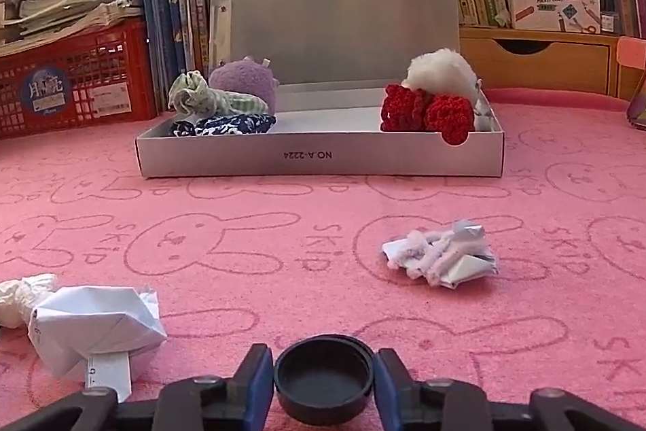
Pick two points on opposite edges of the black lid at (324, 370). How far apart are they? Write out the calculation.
True size ≈ 2.9 cm
Edge pixels: (323, 335), (326, 426)
Apparent size = sqrt((326 - 323)^2 + (426 - 335)^2) = 91 px
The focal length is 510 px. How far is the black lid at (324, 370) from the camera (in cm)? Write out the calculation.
Distance = focal length * true size / apparent size = 510 * 2.9 / 91 = 16.3 cm
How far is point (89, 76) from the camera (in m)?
0.647
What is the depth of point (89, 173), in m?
0.453
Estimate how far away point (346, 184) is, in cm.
36.1
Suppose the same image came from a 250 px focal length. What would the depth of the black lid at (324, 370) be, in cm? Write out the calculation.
Distance = focal length * true size / apparent size = 250 * 2.9 / 91 = 8.0 cm
